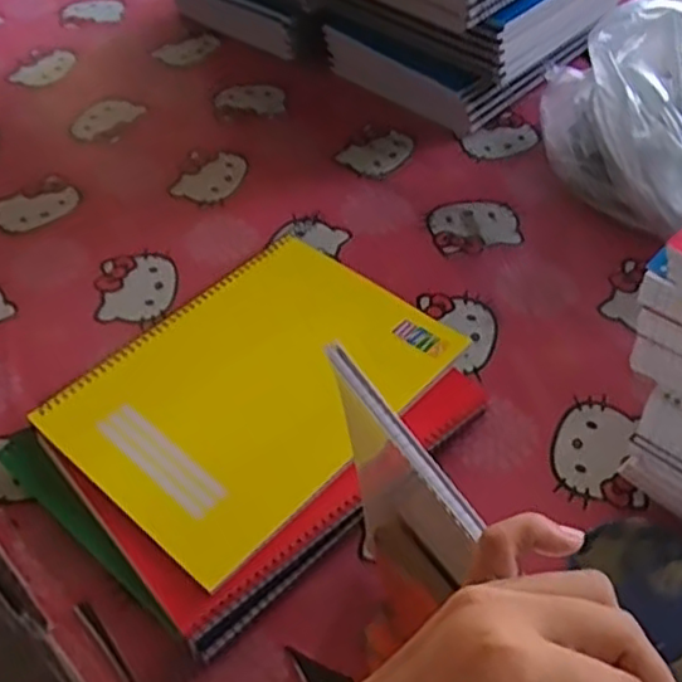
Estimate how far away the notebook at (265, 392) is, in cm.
56.9
